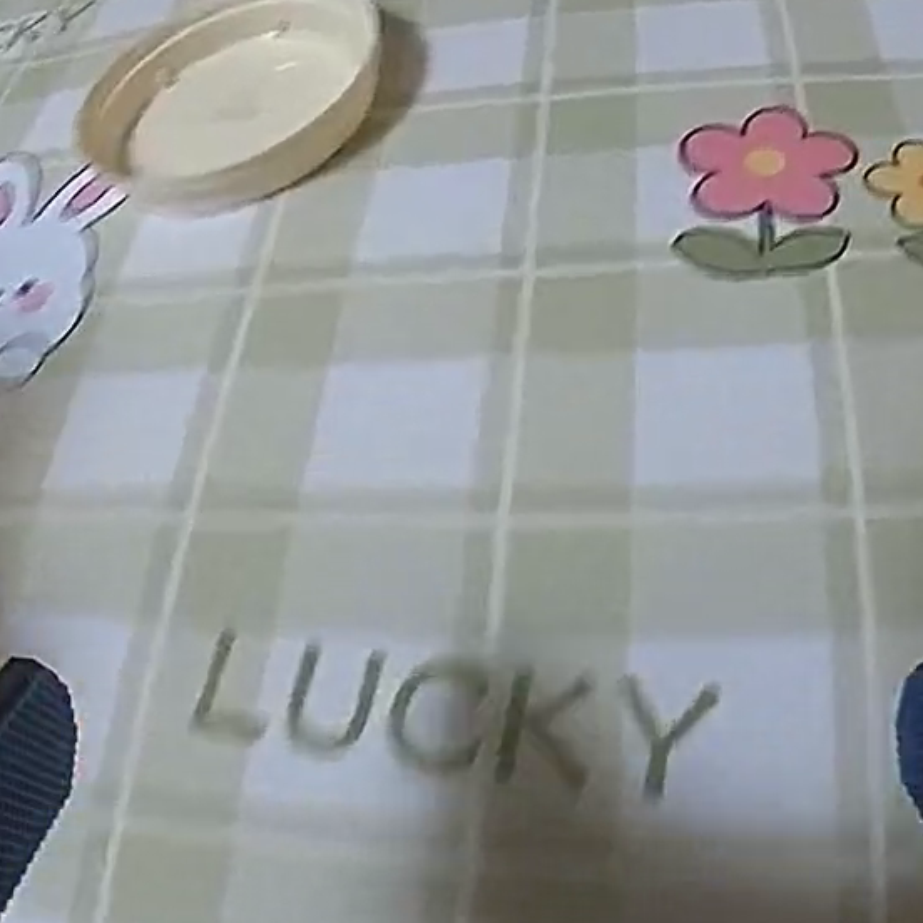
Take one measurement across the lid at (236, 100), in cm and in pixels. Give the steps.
True size ≈ 8.7 cm
Edges: (116, 178), (375, 12)
Apparent size = √((375 − 116)² + (178 − 12)²) = 308 px
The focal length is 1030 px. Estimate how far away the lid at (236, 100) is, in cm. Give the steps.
Distance = focal length × true size ÷ apparent size = 1030 × 8.7 ÷ 308 = 29.1 cm
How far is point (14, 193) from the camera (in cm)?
29.1
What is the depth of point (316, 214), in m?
0.253
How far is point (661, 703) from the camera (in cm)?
16.5
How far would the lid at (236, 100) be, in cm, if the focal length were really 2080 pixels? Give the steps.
Distance = focal length × true size ÷ apparent size = 2080 × 8.7 ÷ 308 = 58.8 cm
